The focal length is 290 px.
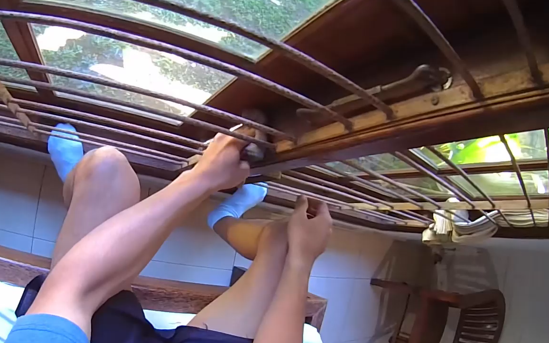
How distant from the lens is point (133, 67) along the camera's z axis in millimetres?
1663

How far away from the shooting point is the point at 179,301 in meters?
0.534

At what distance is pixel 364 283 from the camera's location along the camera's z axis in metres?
1.673

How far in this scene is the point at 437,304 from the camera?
1.413 m

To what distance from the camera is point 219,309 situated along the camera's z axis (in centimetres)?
46.5

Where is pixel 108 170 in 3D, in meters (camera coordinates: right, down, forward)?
(-0.217, -0.004, 0.341)

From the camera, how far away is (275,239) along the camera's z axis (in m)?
0.518

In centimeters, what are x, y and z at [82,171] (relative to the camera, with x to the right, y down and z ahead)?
(-26.2, -0.3, 33.8)

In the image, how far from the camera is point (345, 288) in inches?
62.37

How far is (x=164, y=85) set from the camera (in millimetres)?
1713

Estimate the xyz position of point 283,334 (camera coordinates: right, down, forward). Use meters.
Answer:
(0.024, 0.243, 0.393)

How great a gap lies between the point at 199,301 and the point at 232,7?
7.201 feet

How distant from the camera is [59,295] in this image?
0.684ft

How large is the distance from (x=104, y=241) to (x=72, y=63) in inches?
70.09
